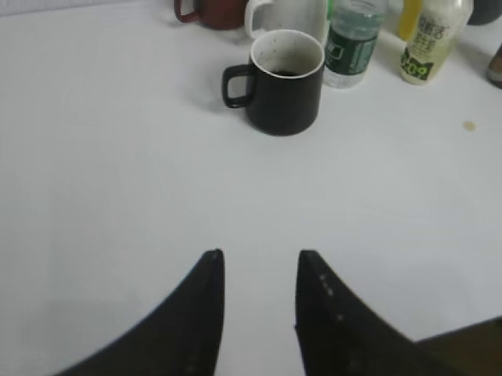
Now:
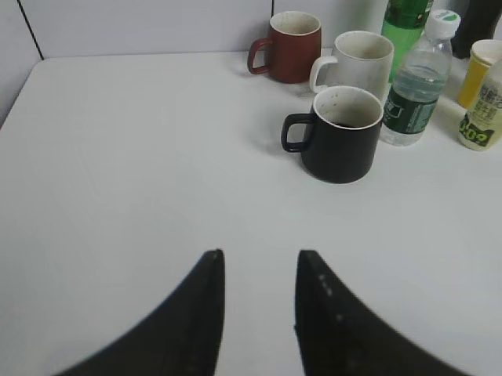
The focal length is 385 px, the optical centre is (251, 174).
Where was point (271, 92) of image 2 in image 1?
[204, 41]
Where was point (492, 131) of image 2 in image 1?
[432, 64]
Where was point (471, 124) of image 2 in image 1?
[411, 58]
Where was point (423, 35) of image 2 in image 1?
out of view
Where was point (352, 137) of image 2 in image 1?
[296, 86]
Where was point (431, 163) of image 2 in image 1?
[376, 102]
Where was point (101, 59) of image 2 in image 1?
[3, 20]
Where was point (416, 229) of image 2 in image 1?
[366, 173]
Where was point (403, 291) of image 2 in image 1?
[359, 236]
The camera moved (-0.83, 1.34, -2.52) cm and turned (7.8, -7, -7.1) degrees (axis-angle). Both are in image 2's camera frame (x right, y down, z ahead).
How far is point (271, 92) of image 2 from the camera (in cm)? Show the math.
Match in image 1: (204, 41)
Lens distortion: small
Corrected for the turn = (204, 41) rotated by (-7.8, 7, 7.1) degrees = (265, 96)
Parallax in x = 265 - 271 = -6 px, too small to triangulate
Depth: about 60.3 cm
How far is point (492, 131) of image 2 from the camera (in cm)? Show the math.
Match in image 1: (432, 64)
Lens distortion: small
Corrected for the turn = (432, 64) rotated by (-7.8, 7, 7.1) degrees = (497, 140)
Parallax in y = 140 - 131 = 9 px, too small to triangulate
Depth: about 49.2 cm
